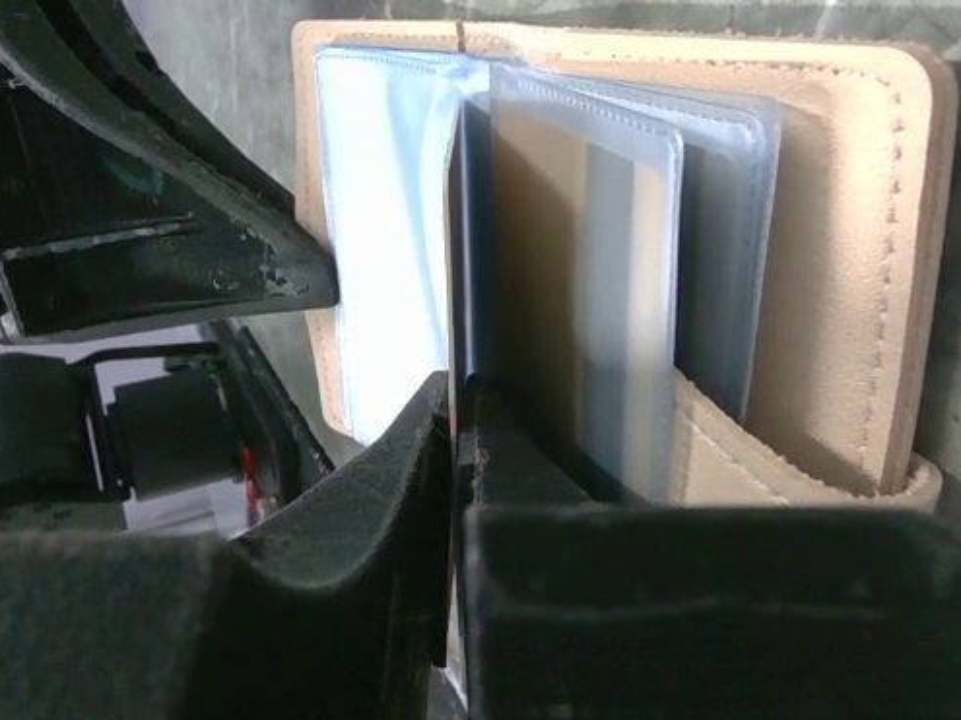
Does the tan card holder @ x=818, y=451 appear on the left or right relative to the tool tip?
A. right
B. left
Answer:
A
